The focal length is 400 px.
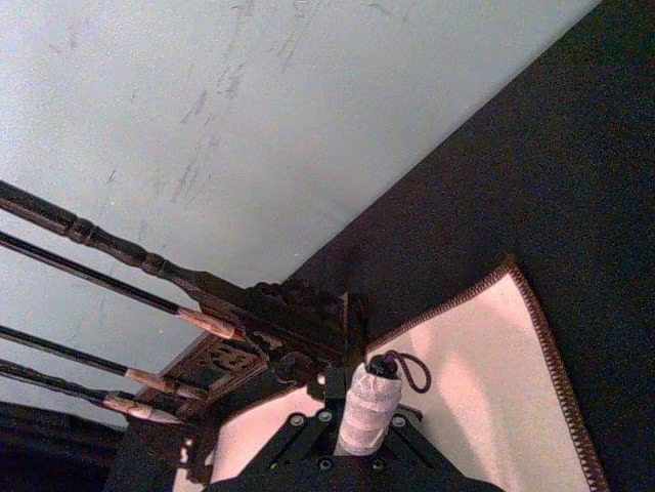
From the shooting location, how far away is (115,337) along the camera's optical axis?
649 millimetres

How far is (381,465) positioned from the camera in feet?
0.355

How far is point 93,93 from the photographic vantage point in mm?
330

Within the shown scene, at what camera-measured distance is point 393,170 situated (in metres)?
0.375

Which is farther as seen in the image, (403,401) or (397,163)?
(397,163)

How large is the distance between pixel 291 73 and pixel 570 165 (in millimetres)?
205

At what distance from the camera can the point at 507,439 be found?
18.6 centimetres

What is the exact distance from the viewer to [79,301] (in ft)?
1.881

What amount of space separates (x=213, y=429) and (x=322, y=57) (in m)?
0.398

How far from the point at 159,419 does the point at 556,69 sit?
0.446 meters

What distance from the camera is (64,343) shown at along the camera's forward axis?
67.3cm

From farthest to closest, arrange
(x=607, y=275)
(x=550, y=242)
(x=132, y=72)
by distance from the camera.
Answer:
1. (x=132, y=72)
2. (x=550, y=242)
3. (x=607, y=275)

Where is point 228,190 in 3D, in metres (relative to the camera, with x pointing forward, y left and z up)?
(0.402, 0.096, 0.056)

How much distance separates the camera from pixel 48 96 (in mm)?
333

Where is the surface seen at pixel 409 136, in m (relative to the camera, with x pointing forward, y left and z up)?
(0.347, -0.073, 0.094)

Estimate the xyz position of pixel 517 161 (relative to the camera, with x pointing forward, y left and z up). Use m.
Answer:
(0.259, -0.124, 0.055)

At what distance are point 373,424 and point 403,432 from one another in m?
0.021

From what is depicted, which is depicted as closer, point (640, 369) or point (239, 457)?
point (640, 369)

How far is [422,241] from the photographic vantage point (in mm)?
306

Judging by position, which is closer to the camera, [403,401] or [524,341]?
[524,341]

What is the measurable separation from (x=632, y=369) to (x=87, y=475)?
3.739 feet

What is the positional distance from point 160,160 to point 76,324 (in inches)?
15.49

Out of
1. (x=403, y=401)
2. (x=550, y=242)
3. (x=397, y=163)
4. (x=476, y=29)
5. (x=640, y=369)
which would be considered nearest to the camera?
(x=640, y=369)
